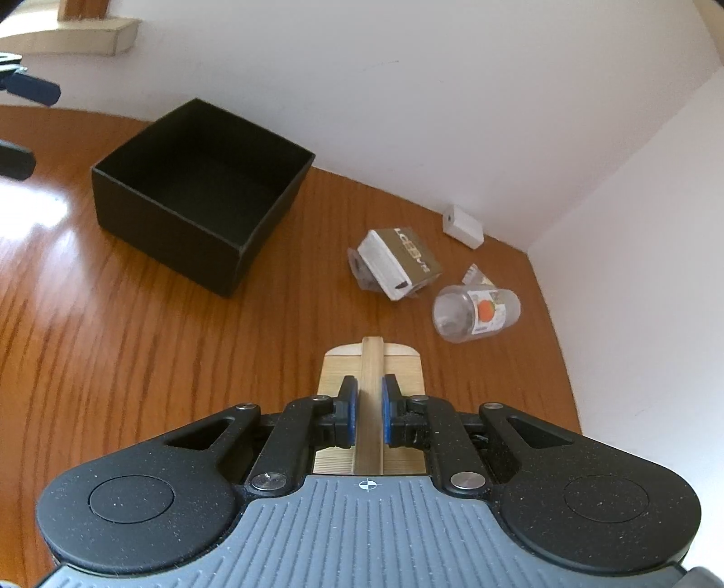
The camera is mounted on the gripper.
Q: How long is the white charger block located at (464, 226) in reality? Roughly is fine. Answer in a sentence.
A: The true length of the white charger block located at (464, 226), not its pixel size, is 2 in.
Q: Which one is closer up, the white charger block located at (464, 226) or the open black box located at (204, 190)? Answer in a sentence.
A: Comparing how far the white charger block located at (464, 226) and the open black box located at (204, 190) are from the camera, the nearer is the open black box.
